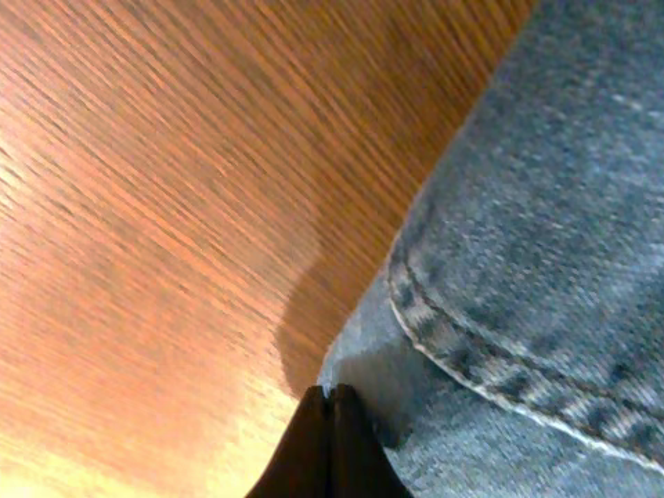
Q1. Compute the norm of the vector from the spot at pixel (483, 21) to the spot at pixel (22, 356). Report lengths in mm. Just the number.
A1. 138

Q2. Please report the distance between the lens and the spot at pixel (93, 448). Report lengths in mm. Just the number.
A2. 150

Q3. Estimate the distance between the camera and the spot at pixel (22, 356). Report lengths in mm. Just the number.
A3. 123

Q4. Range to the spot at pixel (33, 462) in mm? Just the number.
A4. 156

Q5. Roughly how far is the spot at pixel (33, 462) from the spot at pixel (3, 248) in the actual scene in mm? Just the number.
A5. 98

